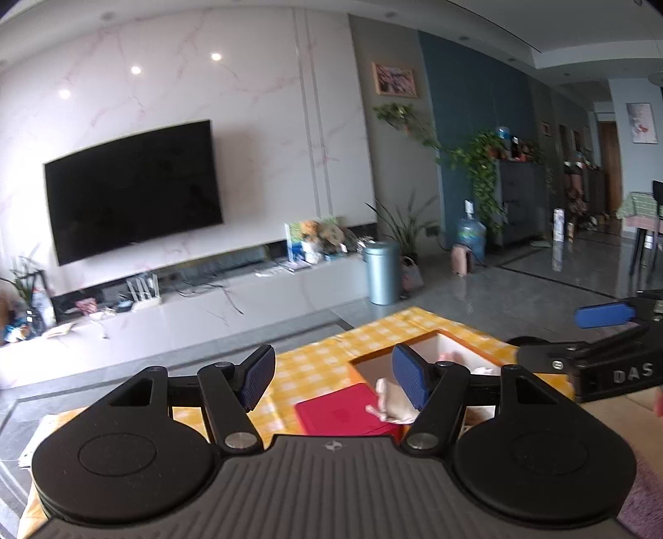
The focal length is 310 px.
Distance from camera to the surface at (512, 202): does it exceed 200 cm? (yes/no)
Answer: Yes
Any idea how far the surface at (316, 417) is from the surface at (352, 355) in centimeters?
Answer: Straight-line distance, the surface at (316, 417) to the surface at (352, 355): 36 cm.
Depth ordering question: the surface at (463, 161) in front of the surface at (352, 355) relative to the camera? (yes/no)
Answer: No
